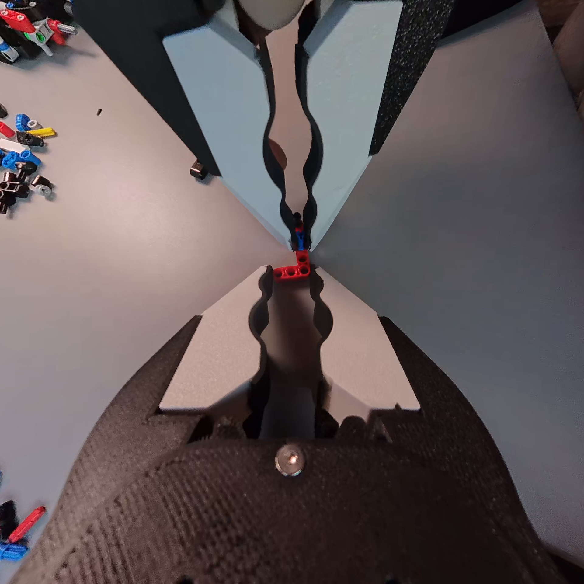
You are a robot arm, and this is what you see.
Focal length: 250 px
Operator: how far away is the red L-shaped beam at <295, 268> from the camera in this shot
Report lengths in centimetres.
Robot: around 14.9 cm
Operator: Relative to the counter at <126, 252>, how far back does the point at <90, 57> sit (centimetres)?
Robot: around 5.2 cm
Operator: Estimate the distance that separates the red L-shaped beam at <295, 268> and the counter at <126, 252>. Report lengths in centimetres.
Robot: around 11.4 cm
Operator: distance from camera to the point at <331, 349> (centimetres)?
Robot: around 8.1 cm
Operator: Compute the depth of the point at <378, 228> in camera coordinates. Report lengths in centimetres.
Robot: around 16.3 cm
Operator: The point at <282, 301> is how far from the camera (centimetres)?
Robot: around 15.2 cm
